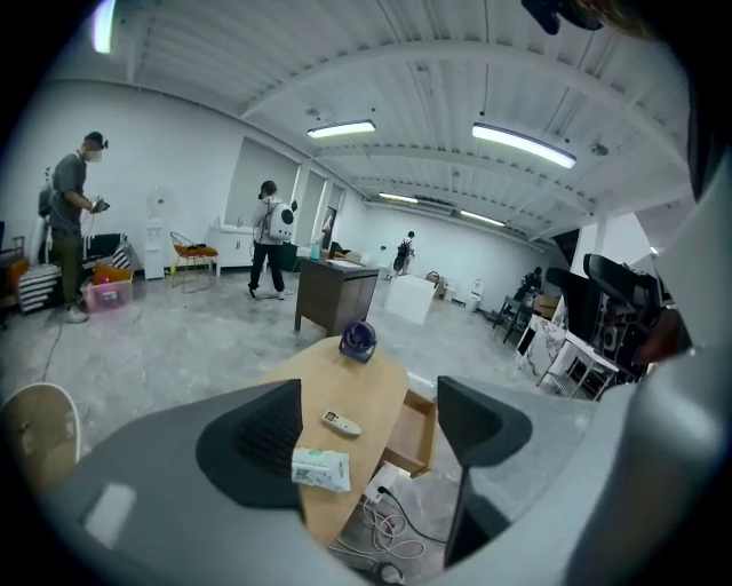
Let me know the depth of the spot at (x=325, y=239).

5150 mm

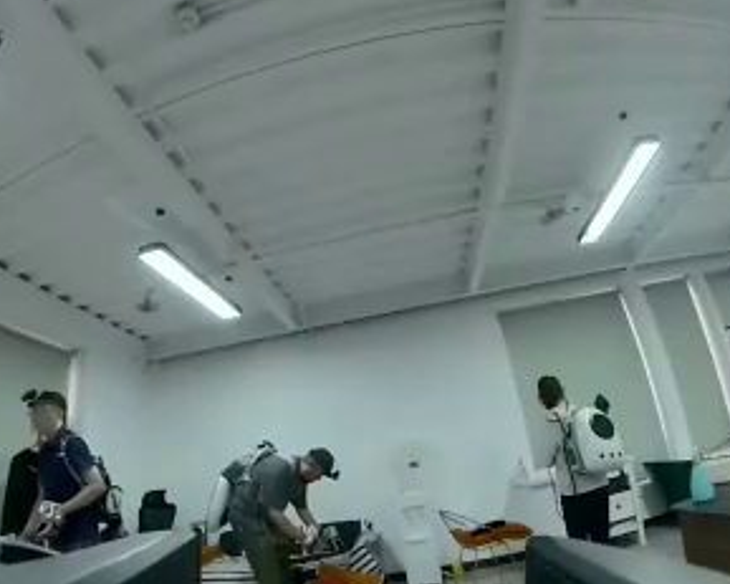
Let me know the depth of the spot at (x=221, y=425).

3690 mm

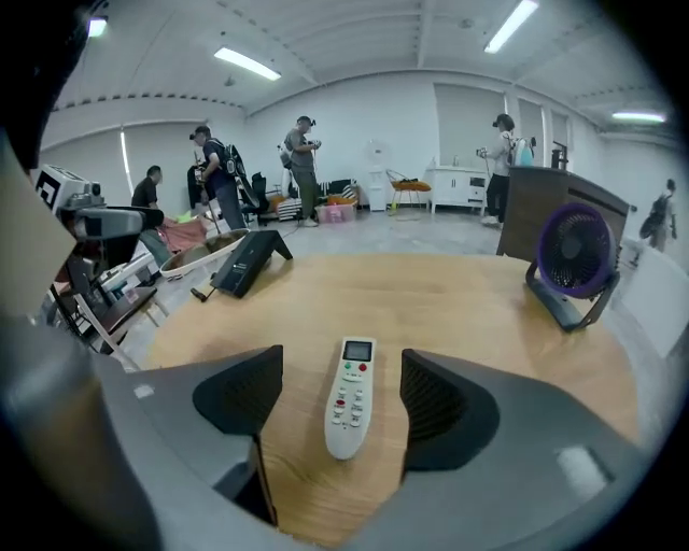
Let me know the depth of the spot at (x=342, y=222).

2451 mm

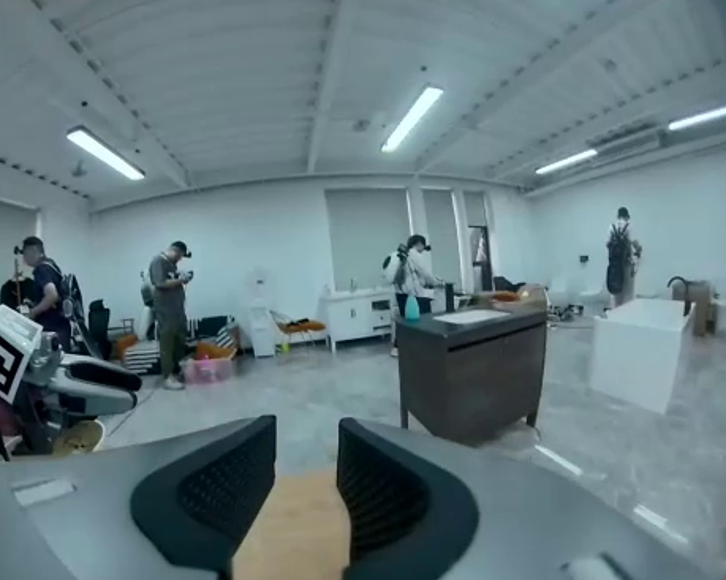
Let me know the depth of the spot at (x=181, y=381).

2062 mm

